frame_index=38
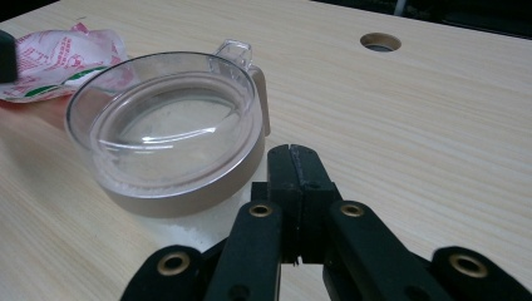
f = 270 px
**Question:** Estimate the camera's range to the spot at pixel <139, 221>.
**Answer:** about 19.4 centimeters

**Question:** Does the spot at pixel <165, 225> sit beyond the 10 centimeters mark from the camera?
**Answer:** yes

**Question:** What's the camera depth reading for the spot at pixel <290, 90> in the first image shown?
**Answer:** about 28.6 centimeters

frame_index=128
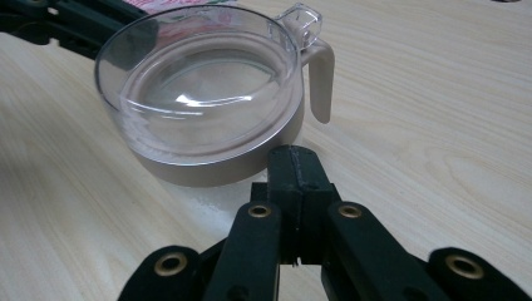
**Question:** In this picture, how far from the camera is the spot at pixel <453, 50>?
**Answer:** about 25.5 centimeters

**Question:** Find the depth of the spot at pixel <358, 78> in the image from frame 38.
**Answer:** about 29.5 centimeters

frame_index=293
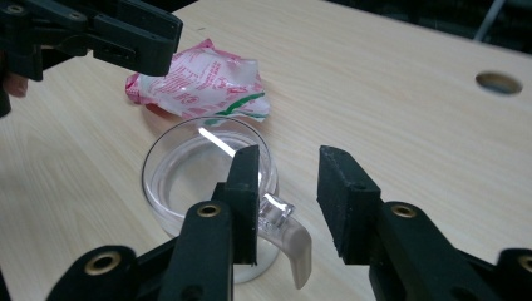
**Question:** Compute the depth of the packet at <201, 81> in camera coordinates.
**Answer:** about 32.5 centimeters

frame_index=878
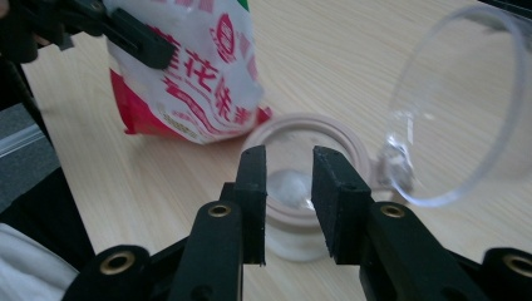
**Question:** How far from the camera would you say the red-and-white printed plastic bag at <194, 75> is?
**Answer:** about 20.3 centimeters

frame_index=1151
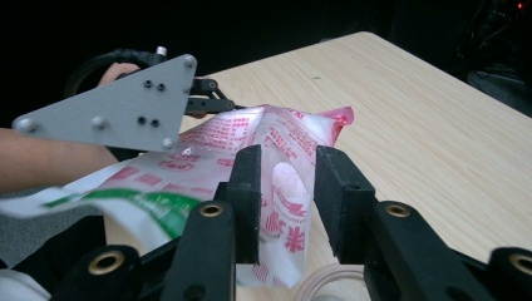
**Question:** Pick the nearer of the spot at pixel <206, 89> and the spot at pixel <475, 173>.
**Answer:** the spot at pixel <206, 89>

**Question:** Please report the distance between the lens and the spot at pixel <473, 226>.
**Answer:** about 29.6 centimeters

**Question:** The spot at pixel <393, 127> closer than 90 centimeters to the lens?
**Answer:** yes

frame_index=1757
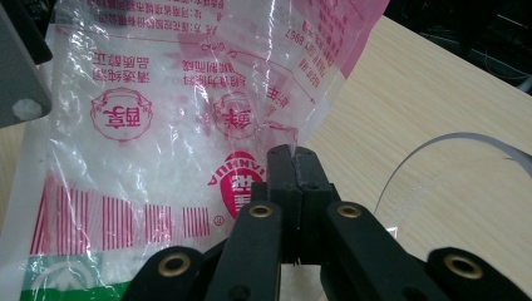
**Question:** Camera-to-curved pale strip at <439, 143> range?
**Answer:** about 30.9 centimeters

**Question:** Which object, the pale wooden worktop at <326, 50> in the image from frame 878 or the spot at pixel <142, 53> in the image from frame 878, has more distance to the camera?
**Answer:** the pale wooden worktop at <326, 50> in the image from frame 878

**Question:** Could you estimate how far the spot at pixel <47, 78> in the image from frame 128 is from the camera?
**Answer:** about 28.6 centimeters

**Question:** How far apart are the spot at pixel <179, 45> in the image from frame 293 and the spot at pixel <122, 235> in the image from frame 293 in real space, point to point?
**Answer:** about 33.2 centimeters

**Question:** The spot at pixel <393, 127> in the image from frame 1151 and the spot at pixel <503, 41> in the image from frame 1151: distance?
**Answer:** about 170.6 centimeters

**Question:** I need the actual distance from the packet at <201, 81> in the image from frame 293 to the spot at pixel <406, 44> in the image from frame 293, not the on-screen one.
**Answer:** about 31.6 centimeters

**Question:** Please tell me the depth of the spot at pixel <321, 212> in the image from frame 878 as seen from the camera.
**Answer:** about 9.2 centimeters

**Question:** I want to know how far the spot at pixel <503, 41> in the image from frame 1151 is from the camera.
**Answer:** about 152.6 centimeters

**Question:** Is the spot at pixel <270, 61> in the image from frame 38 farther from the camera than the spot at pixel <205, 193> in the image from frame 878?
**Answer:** yes

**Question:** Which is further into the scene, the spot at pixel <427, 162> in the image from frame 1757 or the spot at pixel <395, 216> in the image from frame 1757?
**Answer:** the spot at pixel <427, 162> in the image from frame 1757

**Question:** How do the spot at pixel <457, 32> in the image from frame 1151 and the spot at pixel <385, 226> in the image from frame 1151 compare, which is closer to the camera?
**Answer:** the spot at pixel <385, 226> in the image from frame 1151

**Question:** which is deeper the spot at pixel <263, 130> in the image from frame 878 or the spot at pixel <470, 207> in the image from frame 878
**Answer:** the spot at pixel <470, 207> in the image from frame 878

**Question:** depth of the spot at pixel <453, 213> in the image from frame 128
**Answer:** about 16.6 centimeters

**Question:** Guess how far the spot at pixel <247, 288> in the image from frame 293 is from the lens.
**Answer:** about 21.1 centimeters

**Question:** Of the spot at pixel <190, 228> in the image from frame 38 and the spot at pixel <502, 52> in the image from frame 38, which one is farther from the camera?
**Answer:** the spot at pixel <502, 52> in the image from frame 38

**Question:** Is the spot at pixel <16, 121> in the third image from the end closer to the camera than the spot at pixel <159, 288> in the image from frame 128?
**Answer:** no

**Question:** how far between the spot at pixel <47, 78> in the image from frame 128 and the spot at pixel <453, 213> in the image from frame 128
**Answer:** about 38.5 centimeters

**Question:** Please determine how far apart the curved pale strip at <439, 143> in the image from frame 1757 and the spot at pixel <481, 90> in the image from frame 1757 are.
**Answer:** about 13.9 centimeters

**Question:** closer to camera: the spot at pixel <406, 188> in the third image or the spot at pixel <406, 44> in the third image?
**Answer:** the spot at pixel <406, 188> in the third image

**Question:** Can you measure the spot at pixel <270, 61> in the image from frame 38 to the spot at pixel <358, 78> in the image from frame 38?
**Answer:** about 10.4 centimeters

